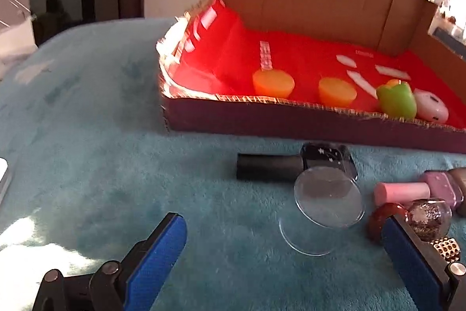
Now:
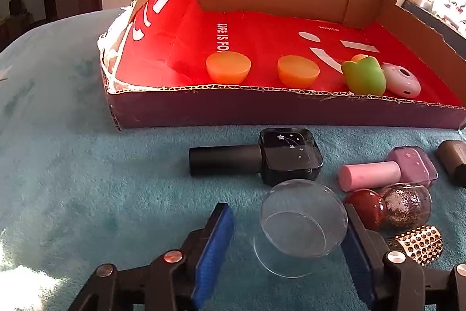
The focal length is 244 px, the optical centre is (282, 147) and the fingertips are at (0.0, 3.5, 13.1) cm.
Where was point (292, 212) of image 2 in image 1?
[327, 218]
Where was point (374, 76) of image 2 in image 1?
[406, 101]
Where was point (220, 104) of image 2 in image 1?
[266, 117]
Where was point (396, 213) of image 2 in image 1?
[419, 224]
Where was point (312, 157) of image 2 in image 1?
[348, 171]
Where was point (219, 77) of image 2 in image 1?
[266, 91]
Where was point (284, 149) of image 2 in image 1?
[324, 162]
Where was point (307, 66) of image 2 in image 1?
[345, 88]
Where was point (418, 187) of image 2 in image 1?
[440, 202]
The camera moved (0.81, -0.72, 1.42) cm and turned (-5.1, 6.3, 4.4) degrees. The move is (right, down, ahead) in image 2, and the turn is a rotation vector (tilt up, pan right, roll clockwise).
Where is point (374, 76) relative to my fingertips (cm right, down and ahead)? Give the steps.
Match in image 1: (406, 101)
Lens distortion: too large to triangulate
Depth: about 20.3 cm
Right of the camera: about 8.3 cm
Down from the camera: about -6.4 cm
From the fingertips = (right, down, depth) - fingertips = (8.3, -6.4, 20.3) - (0.0, 3.5, 13.1) = (8.3, -9.9, 7.2) cm
Between the fingers? no
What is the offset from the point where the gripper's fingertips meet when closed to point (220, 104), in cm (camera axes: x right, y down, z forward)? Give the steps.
Match in image 1: (266, 117)
Lens distortion: too large to triangulate
Depth: about 14.0 cm
Right of the camera: about -3.7 cm
Down from the camera: about -2.6 cm
From the fingertips = (right, down, depth) - fingertips = (-3.7, -2.6, 14.0) - (0.0, 3.5, 13.1) = (-3.7, -6.1, 0.9) cm
Between the fingers? no
